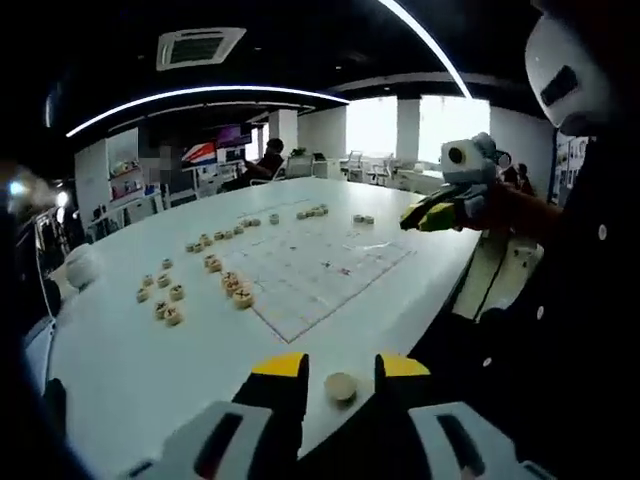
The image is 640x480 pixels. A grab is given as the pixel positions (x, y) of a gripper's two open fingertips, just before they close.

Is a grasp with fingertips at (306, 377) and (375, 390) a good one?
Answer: Yes

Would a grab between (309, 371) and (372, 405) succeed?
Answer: Yes

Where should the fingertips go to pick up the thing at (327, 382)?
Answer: [[321, 373], [362, 400]]

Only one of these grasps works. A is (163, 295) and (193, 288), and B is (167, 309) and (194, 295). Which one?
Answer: A

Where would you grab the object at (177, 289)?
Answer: [[165, 301], [189, 288]]

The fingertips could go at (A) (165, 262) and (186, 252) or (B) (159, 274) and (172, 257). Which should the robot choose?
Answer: B

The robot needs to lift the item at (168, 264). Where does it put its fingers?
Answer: [[160, 274], [174, 258]]

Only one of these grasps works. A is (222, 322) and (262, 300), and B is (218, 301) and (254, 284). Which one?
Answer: B

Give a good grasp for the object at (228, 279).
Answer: [[220, 297], [250, 284]]

